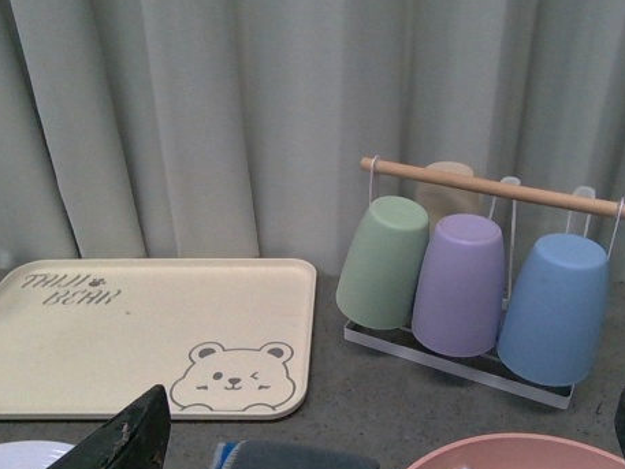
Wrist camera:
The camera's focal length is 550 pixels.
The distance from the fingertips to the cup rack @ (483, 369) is 43.7 cm.
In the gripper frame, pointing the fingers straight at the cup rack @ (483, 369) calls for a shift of 12.9 cm to the right and 26.3 cm down.
